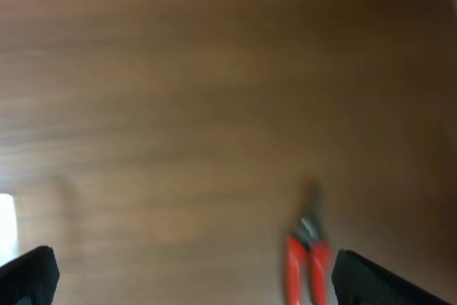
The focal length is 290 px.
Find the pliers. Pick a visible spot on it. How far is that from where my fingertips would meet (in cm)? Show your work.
Where the fingertips would meet: at (193, 262), depth ≈ 9.5 cm
Pliers: at (307, 244), depth ≈ 36.6 cm
Forward = object depth - fingertip depth = 36.6 - 9.5 = 27.1 cm
Right of the fingertips ≈ 14.6 cm
Down from the fingertips ≈ 7.8 cm
Total distance = √(forward² + right² + down²) = √(27.1² + 14.6² + 7.8²) = 31.8 cm
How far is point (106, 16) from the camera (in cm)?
40.0
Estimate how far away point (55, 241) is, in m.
0.357
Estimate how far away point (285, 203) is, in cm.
37.3
